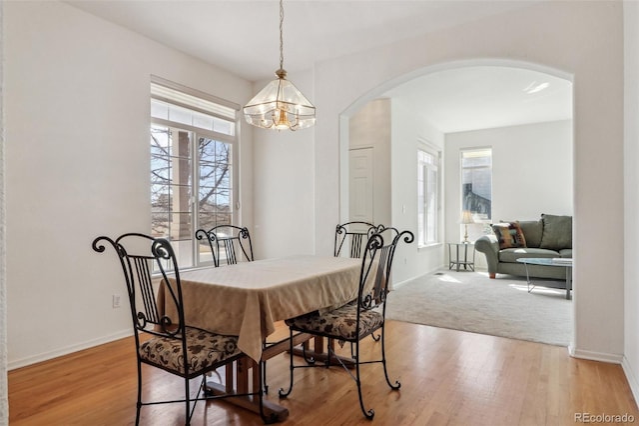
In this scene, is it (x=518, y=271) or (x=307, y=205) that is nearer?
(x=307, y=205)

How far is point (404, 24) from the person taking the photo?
355 centimetres

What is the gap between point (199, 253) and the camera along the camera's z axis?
441 cm

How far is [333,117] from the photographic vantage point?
4297 millimetres

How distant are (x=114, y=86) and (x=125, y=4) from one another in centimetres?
72

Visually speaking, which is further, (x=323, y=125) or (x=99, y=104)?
(x=323, y=125)

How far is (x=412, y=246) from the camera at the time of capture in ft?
21.1

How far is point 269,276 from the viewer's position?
2252mm

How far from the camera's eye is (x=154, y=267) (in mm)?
3943

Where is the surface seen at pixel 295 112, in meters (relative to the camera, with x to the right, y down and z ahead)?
(-0.18, -0.73, 2.72)

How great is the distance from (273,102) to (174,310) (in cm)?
145

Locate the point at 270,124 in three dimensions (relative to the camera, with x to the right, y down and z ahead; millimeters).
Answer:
(-362, -647, 2744)

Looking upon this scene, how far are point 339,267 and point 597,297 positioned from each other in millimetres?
2070

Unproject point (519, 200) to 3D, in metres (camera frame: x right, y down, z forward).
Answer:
(3.96, -0.25, 7.42)

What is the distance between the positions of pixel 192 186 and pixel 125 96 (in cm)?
116

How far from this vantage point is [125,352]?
3.15 m

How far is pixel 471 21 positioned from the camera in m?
3.47

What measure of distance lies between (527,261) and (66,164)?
5.65 m

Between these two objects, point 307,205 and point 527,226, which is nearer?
point 307,205

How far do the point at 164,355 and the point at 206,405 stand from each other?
0.61m

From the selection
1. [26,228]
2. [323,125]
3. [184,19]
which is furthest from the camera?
[323,125]

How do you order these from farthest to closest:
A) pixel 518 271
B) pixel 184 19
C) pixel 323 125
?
pixel 518 271
pixel 323 125
pixel 184 19

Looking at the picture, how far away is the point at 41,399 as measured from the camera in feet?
7.64
